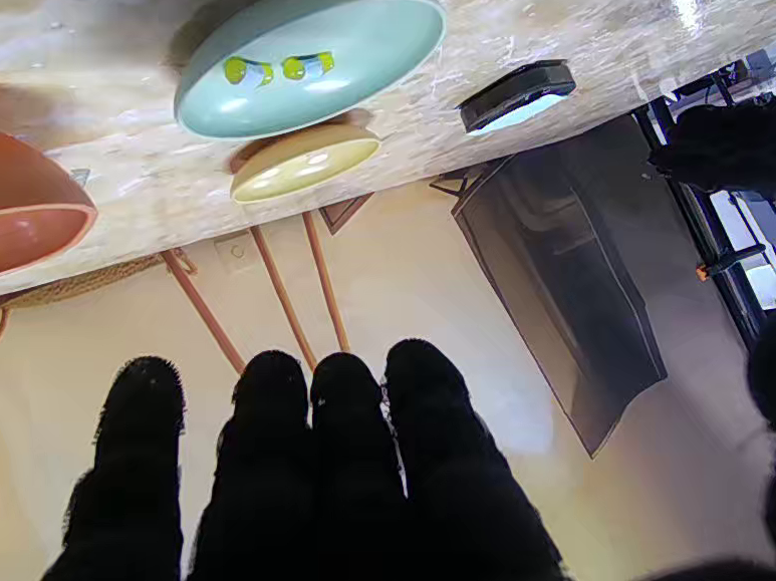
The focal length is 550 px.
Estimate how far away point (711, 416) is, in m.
0.96
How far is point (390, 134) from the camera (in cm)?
43.7
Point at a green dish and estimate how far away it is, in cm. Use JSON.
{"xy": [390, 18], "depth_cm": 19.7}
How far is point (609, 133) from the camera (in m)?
0.97
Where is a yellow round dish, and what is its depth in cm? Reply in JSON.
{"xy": [296, 154], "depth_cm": 30.7}
